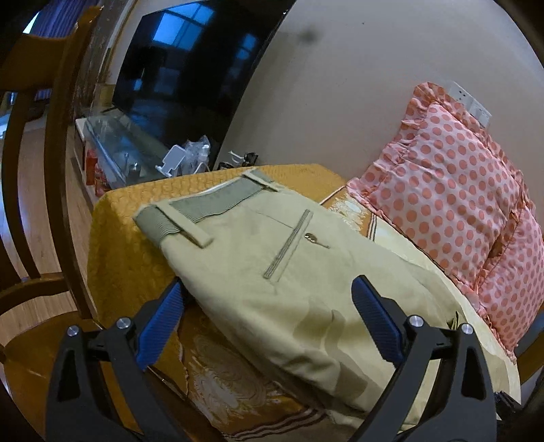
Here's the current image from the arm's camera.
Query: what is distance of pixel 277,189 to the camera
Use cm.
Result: approx. 24.3 cm
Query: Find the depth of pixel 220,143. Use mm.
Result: approx. 615 mm
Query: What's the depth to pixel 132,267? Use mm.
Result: approx. 133 mm
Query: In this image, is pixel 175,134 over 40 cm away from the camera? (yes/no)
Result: yes
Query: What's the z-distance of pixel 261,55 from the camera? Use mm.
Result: approx. 465 mm
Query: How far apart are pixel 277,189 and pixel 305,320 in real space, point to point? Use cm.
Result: approx. 16.9 cm
